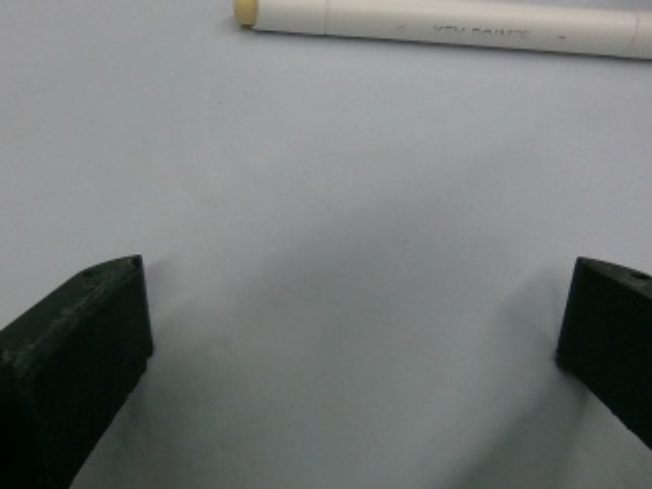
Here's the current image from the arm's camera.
From where the camera is, is the white marker at column 483, row 29 the more distant one compared to the spot at column 302, row 371? Answer yes or no.

Yes.

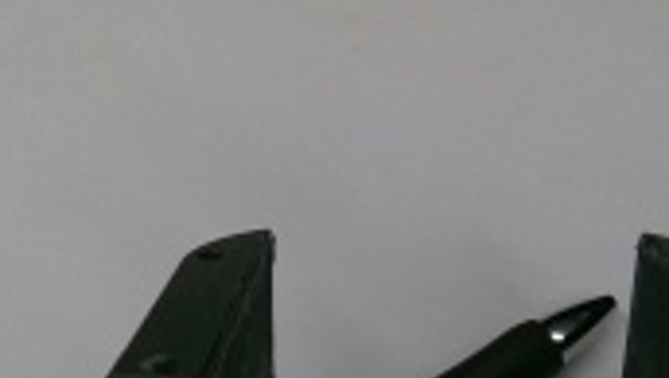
From where the camera is, is the spot at column 200, row 196 the more distant one compared to the spot at column 192, row 333? Answer yes or no.

Yes.

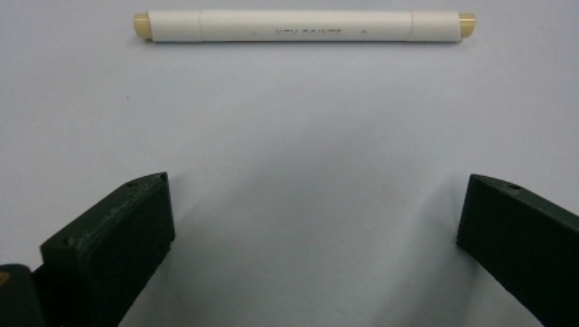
From where the camera is, is the white marker at column 305, row 25 the more distant one compared to the spot at column 482, row 196? Answer yes or no.

Yes.

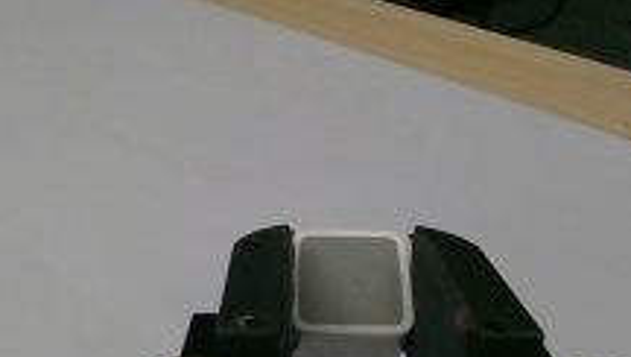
From where the camera is, is the spot at column 612, row 54 the more distant one compared to the spot at column 153, row 141? Answer yes or no.

Yes.

